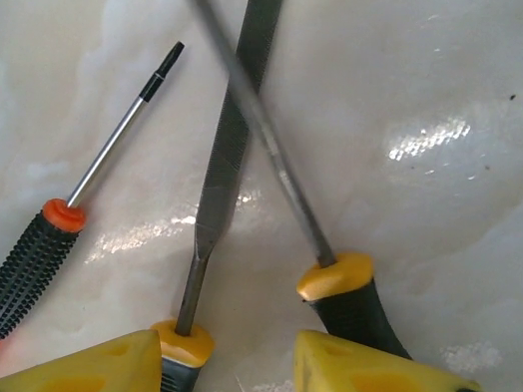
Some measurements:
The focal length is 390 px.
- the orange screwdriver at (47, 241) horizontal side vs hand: left
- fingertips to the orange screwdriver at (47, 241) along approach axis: 0.7 inches
